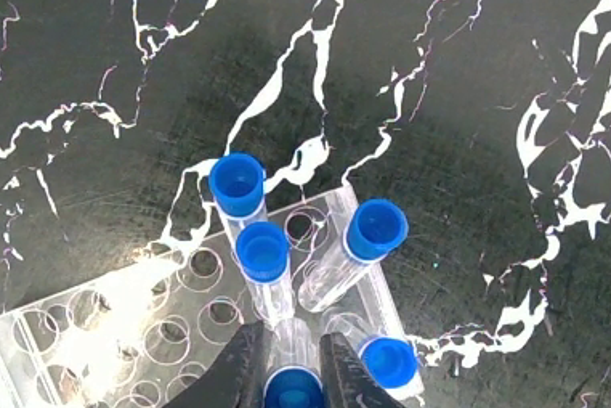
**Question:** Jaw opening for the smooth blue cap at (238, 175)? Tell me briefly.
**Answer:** I'd put it at 0.013 m.

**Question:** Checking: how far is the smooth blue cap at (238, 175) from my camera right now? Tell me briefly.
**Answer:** Around 0.154 m.

